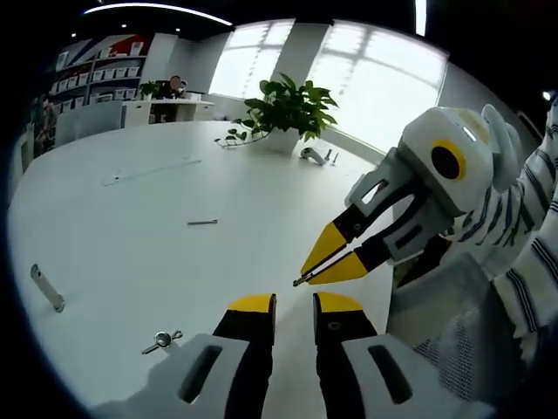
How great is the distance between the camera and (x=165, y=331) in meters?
0.127

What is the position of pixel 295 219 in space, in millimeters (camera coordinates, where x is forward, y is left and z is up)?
(383, -8, -12)

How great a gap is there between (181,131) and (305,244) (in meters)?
0.773

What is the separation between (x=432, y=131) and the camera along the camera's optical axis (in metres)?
0.075

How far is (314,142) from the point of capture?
1460mm

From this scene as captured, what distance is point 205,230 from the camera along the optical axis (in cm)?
27.0

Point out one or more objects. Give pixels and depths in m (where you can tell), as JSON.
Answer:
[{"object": "cotter pin", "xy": [302, 281]}, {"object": "fitted metal pin", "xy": [161, 340], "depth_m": 0.080}, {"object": "bare metal pin", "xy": [46, 288]}]

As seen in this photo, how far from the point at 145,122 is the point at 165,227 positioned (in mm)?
2778

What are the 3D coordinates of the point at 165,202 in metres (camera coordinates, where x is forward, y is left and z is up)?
(0.285, 0.233, 0.022)

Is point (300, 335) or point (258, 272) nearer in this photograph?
point (300, 335)

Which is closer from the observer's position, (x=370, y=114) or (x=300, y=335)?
(x=300, y=335)

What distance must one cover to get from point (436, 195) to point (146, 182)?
0.475m

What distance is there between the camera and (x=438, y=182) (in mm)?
94

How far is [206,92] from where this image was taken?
3104 millimetres

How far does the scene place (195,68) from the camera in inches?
118.43

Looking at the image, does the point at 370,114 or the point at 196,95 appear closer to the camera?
the point at 370,114

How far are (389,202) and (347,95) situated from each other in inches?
98.50

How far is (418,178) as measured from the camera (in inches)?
4.75
